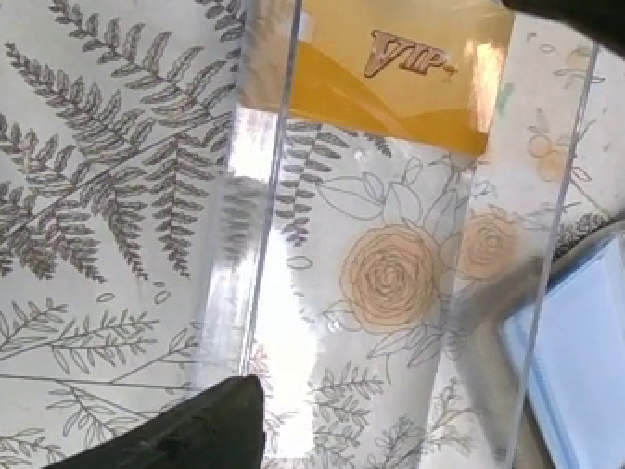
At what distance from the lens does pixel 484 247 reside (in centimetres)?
30.6

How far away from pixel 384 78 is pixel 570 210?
0.099 m

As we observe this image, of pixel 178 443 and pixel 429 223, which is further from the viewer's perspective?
pixel 429 223

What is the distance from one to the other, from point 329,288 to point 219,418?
164 millimetres

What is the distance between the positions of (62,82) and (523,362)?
18.9cm

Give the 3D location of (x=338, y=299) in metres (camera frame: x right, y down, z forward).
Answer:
(0.010, 0.024, 0.293)

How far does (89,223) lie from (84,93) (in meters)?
0.039

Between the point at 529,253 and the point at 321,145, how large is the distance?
95 mm

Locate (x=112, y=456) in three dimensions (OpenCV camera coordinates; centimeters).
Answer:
(-2.5, 2.8, 10.7)

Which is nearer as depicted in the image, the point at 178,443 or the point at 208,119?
the point at 178,443

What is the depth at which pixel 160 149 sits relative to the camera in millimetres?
269

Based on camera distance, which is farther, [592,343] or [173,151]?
[592,343]

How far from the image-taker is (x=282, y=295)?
28.7 centimetres

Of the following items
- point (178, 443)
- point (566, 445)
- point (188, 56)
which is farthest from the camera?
point (566, 445)

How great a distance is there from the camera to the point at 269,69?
0.267 metres

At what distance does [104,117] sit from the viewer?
263 millimetres

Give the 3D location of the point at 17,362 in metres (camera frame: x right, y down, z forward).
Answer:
(-0.088, 0.040, 0.267)

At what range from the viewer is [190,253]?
0.276m

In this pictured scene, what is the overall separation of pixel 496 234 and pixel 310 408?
0.097 m

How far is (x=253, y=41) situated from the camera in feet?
0.877

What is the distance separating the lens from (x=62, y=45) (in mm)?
257

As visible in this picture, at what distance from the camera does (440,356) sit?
308 mm

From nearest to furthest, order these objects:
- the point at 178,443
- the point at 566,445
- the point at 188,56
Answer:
the point at 178,443 < the point at 188,56 < the point at 566,445
